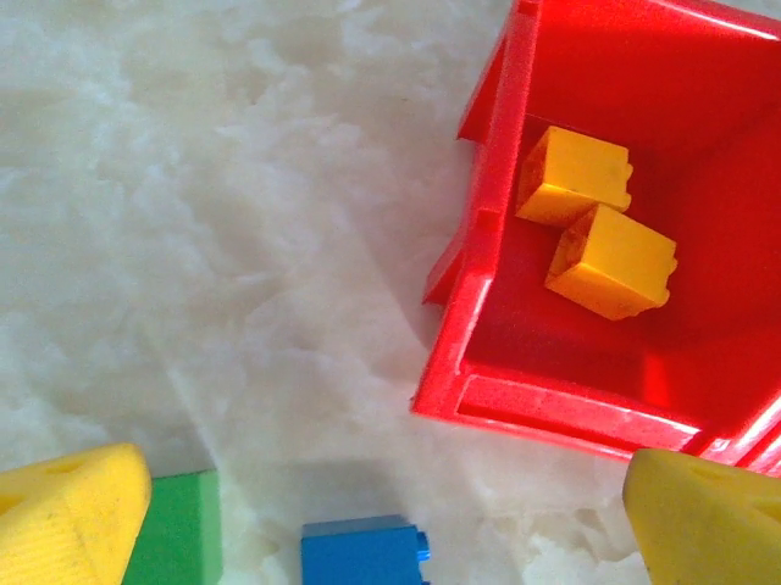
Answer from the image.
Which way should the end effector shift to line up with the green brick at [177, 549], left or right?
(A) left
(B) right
(A)

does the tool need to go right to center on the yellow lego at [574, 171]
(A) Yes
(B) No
(A)

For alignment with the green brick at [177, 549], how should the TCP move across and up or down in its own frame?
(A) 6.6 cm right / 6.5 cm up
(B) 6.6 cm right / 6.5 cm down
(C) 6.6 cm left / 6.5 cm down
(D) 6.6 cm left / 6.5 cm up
(C)

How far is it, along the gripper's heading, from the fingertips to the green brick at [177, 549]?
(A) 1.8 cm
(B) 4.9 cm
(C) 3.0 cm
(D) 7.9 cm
(C)

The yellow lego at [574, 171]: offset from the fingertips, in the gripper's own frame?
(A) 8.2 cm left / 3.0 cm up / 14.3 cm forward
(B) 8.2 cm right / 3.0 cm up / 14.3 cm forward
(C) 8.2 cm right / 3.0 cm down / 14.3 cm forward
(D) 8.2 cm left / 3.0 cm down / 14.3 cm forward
(B)

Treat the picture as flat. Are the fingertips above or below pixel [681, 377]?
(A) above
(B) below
(B)

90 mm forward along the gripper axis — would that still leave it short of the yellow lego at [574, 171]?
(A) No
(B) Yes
(B)

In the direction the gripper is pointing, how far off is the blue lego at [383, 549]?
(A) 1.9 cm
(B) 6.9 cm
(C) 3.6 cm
(C)

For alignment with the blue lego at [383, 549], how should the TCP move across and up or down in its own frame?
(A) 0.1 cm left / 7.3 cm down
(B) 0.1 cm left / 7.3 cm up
(A)

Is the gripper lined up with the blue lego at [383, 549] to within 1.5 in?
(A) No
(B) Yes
(A)

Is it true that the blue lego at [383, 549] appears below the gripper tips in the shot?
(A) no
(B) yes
(B)

